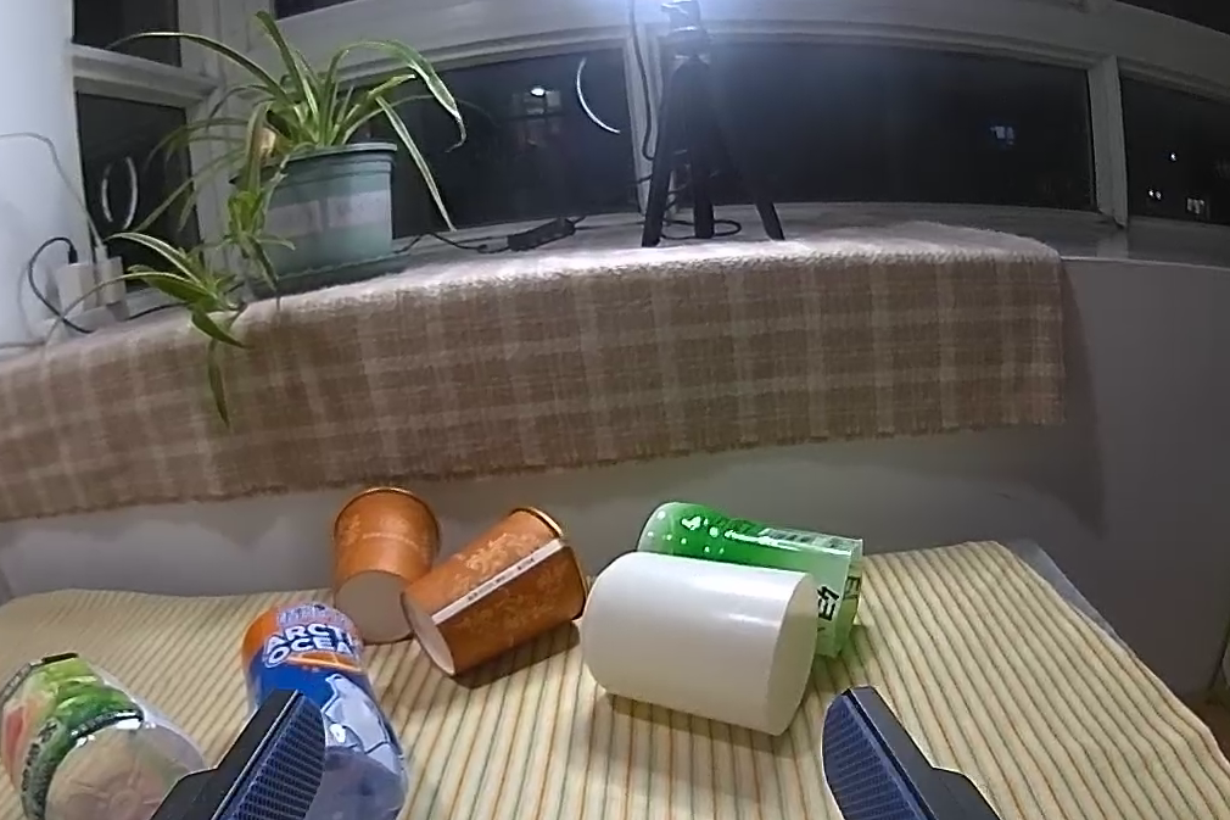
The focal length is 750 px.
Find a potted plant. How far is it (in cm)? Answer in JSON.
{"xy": [280, 138], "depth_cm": 55.8}
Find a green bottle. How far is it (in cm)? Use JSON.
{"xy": [680, 528], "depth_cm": 40.9}
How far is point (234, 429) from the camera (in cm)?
51.6
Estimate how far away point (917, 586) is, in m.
0.434
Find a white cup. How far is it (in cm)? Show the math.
Pixel: (706, 639)
Endpoints: (680, 710), (716, 560)
Apparent size = √((716 − 680)² + (710 − 560)²) = 154 px
Real size ≈ 7.1 cm
Distance = focal length × real size / apparent size = 750 × 7.1 / 154 = 34.6 cm
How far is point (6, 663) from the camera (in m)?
0.432
